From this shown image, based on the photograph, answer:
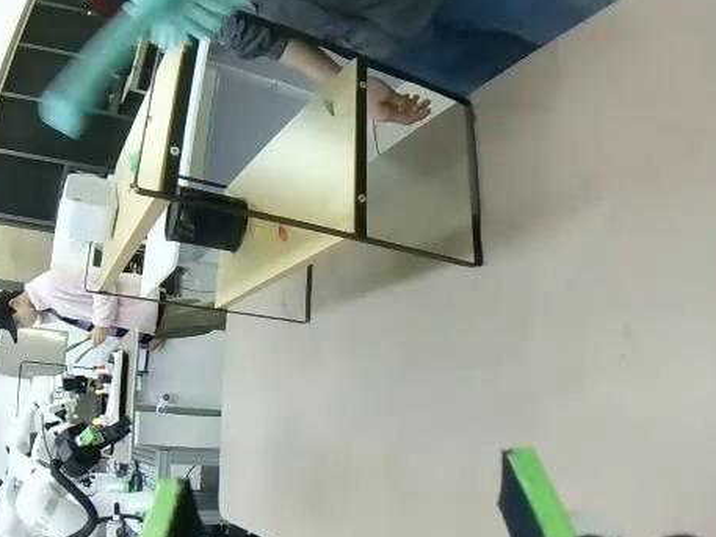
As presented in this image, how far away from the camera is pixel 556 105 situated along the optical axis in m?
0.587

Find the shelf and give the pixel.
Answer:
(300, 182)

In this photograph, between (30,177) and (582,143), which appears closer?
(582,143)

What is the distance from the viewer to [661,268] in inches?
17.08

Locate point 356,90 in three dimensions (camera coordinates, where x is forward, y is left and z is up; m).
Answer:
(0.594, 0.000, 0.192)

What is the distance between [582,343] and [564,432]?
8.6 centimetres

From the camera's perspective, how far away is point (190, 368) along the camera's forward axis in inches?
111.92

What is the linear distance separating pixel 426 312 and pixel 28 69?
203.93 inches

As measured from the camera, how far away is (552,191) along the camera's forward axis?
577 millimetres

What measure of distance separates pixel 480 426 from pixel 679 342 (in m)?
0.274

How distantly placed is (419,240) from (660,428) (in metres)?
0.469

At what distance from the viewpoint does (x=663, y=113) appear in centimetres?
44.9

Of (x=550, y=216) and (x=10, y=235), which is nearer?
(x=550, y=216)

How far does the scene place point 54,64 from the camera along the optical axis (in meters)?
4.574

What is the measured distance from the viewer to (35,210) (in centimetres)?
450.3

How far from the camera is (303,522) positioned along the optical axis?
3.309ft

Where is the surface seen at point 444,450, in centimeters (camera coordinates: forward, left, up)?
(67.6, -10.9, -22.3)

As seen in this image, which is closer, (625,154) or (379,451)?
(625,154)
